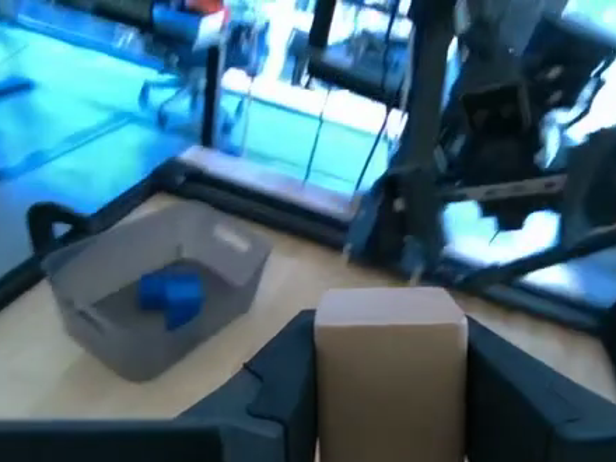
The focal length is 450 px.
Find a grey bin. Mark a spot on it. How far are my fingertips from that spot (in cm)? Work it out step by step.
Where the fingertips would meet: pixel (389, 335), depth ≈ 11.0 cm
Grey bin: pixel (185, 238), depth ≈ 60.0 cm
Ahead = object depth − fingertip depth = 60.0 − 11.0 = 49.0 cm
Right of the fingertips ≈ -22.5 cm
Down from the fingertips ≈ -4.2 cm
Total distance = √(ahead² + right² + down²) = √(49.0² + (-22.5)² + (-4.2)²) = 54.1 cm
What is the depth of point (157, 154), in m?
2.779
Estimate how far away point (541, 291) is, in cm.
73.0
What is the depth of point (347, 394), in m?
0.086
